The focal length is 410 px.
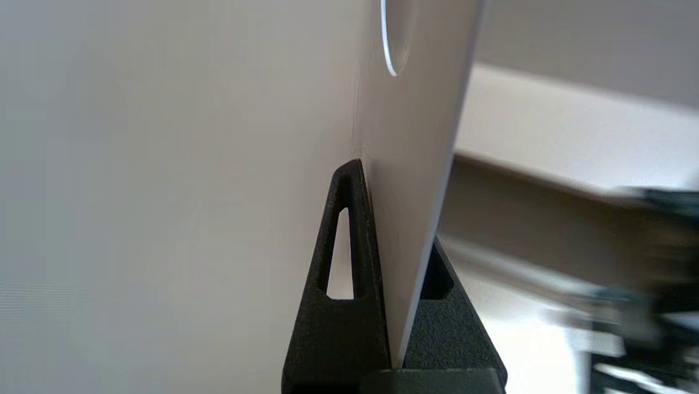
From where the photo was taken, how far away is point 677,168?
3.416ft

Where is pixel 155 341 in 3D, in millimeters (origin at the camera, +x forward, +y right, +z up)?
(368, -177, -131)

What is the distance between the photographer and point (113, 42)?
0.253 meters

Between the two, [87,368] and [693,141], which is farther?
[693,141]

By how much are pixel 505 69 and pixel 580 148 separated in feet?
1.060

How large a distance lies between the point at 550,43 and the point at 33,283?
1.255m

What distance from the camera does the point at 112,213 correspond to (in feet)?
0.939

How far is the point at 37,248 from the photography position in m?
0.236

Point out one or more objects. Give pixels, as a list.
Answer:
- sign (417,167)

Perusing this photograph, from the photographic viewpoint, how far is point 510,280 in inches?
44.57

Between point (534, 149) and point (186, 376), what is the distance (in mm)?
931

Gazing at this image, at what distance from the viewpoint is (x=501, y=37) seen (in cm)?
117.1

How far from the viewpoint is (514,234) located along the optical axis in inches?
48.50

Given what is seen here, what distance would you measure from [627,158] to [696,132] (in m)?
0.270

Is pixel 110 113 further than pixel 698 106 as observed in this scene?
No

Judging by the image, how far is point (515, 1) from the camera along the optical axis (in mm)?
1101

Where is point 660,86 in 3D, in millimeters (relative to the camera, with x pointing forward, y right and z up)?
(1114, 818, 291)

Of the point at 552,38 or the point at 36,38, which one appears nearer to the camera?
the point at 36,38
